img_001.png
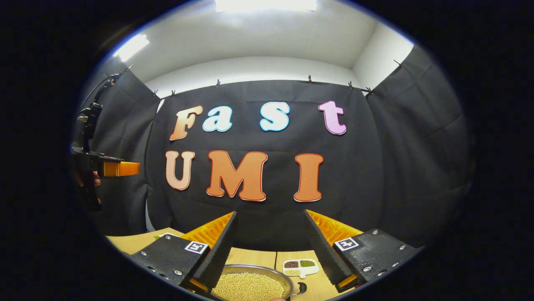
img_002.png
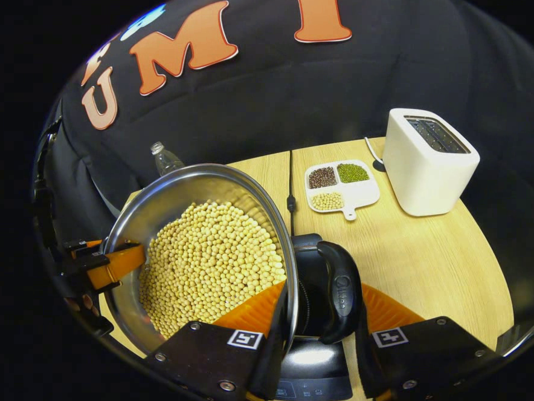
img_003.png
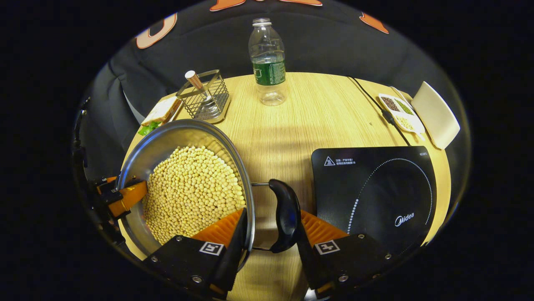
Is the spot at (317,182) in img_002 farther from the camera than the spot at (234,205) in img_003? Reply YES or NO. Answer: YES
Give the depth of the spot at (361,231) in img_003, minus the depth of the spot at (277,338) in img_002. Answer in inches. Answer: 0.9 inches
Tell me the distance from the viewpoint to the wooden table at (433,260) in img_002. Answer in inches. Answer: roughly 8.8 inches
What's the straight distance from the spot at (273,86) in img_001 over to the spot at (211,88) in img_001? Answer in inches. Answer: roughly 19.8 inches
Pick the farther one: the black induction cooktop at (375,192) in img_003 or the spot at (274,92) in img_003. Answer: the spot at (274,92) in img_003
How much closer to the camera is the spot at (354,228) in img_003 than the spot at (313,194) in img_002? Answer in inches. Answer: 12.3 inches
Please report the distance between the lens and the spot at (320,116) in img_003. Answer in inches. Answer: roughly 9.8 inches
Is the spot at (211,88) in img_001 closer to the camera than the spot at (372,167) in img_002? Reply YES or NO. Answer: NO
